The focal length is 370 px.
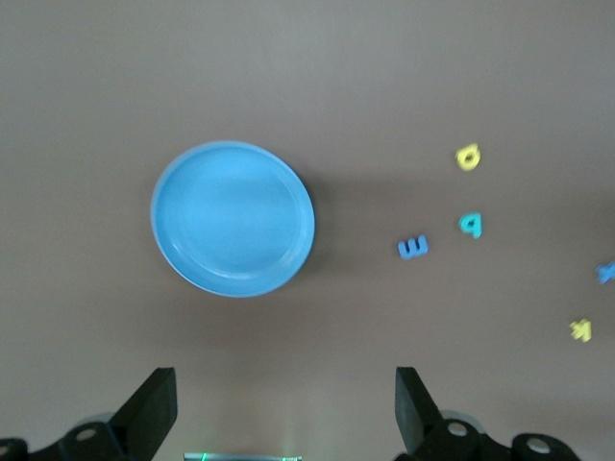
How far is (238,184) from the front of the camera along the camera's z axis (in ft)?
1.511

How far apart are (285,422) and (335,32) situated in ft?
1.834

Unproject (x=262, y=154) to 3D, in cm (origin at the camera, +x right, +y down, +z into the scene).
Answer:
(-5.5, -9.3, 42.9)

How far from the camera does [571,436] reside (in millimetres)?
610

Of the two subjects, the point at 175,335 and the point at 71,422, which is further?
the point at 71,422

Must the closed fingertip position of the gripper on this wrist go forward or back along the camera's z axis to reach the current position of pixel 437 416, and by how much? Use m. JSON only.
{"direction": "back", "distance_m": 0.050}

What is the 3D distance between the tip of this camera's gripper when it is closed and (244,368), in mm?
426

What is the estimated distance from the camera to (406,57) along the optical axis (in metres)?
0.421

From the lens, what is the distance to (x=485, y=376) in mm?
568

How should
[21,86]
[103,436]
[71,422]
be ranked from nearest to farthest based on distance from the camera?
[103,436], [21,86], [71,422]

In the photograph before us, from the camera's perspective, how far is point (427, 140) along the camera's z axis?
452mm

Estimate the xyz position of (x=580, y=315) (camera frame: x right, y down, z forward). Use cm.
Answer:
(39.3, 11.8, 53.6)

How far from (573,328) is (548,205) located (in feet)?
0.664

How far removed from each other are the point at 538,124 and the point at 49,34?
0.573 metres

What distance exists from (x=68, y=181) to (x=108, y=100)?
115 millimetres

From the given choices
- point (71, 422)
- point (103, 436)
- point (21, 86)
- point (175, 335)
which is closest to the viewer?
point (103, 436)

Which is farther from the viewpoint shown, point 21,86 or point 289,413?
point 289,413

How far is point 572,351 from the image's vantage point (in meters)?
0.556

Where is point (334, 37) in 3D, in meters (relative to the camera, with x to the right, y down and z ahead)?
(0.027, -0.220, 0.414)

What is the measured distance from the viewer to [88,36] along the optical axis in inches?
16.15

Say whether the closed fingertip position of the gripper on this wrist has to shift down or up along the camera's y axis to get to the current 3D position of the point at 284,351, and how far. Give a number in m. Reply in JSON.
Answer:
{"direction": "down", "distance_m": 0.111}

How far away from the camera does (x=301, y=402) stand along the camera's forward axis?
0.580 metres

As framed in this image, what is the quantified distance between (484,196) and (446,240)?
74 millimetres

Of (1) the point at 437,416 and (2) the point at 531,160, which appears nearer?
(1) the point at 437,416

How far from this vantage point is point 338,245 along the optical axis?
495 millimetres

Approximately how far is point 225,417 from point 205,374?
3.44 inches

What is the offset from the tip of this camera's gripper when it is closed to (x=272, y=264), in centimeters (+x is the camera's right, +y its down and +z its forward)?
(-4.0, -2.3, 32.6)
